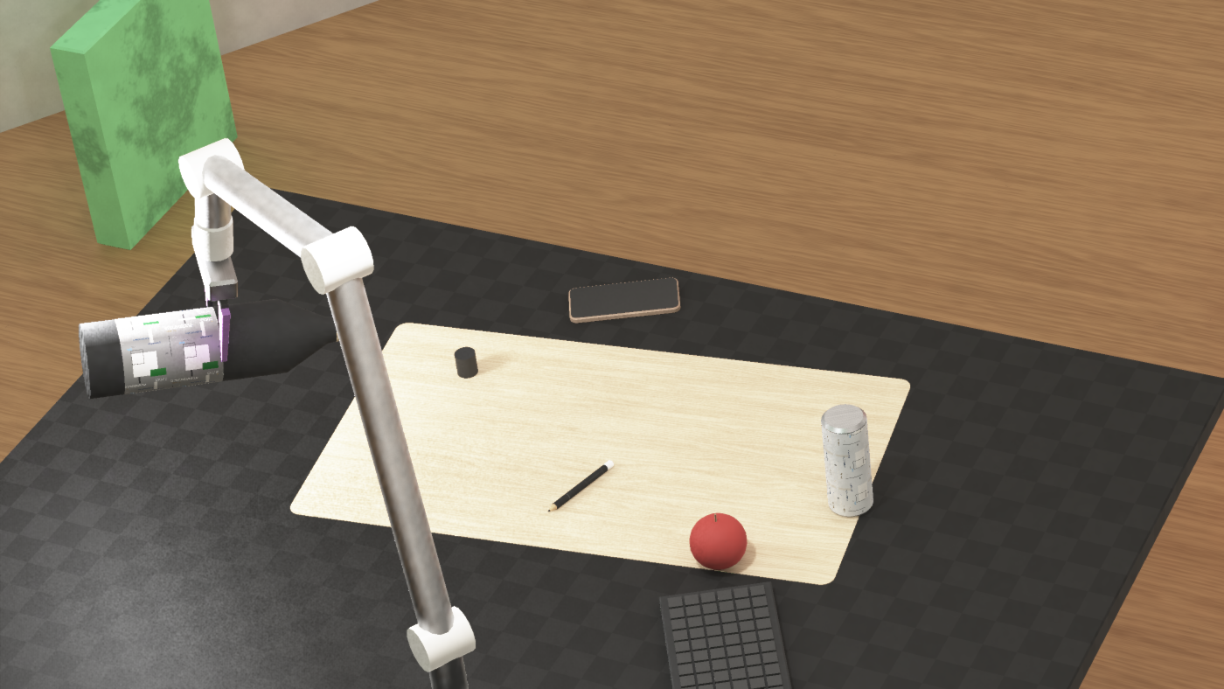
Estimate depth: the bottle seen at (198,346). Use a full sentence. The camera sees the bottle seen at (198,346) at a depth of 3.88 m.
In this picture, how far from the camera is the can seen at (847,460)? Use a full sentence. Seen from the camera, the can seen at (847,460) lies at a depth of 3.88 m.
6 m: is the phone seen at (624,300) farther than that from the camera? no
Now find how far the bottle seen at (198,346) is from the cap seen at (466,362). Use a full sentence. In the real scene, the cap seen at (466,362) and the bottle seen at (198,346) are separated by 0.45 m, point to point.
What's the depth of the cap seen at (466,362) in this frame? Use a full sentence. From the lens, the cap seen at (466,362) is about 4.22 m away.
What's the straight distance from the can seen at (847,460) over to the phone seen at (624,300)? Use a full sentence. The segment joining the can seen at (847,460) and the phone seen at (624,300) has a length of 0.54 m.
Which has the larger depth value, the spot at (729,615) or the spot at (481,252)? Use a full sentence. Of the spot at (729,615) and the spot at (481,252), the camera is farther from the spot at (481,252).
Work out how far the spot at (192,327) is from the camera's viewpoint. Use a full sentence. The camera is separated from the spot at (192,327) by 3.89 m.
